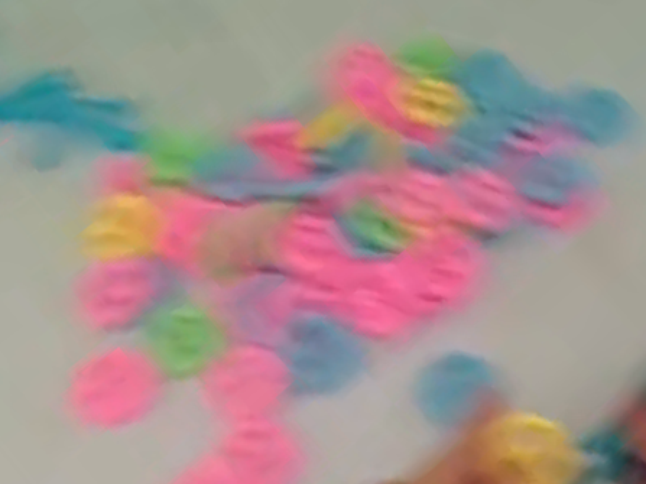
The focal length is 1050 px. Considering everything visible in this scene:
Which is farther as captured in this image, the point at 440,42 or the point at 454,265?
the point at 440,42

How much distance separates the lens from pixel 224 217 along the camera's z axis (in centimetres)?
44.5

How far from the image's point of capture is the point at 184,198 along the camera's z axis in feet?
1.486

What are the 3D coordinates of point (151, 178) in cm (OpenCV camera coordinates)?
(-7.4, -2.8, 46.2)

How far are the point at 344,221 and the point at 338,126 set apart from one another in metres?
0.052

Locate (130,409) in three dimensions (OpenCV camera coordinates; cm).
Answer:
(-7.4, 6.5, 42.2)

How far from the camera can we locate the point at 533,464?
1.147 ft

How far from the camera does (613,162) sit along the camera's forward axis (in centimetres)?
45.6

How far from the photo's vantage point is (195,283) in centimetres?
43.6

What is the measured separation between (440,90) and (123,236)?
0.514 feet

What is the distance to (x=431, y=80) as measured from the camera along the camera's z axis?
48.4 centimetres

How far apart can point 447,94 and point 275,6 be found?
10.0 cm

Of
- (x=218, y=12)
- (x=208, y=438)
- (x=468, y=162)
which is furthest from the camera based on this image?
(x=218, y=12)

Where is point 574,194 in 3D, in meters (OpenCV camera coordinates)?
(0.111, -0.021, 0.454)

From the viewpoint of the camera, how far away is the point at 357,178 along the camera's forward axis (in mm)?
449

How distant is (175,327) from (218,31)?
15.7 centimetres

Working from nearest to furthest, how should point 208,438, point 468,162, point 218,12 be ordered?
point 208,438, point 468,162, point 218,12

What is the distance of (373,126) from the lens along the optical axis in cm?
46.7

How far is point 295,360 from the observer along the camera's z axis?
0.422m

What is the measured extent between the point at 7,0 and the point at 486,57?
0.766 feet

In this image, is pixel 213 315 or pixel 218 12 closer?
pixel 213 315

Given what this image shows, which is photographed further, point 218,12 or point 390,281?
point 218,12

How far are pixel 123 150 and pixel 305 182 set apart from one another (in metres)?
0.086
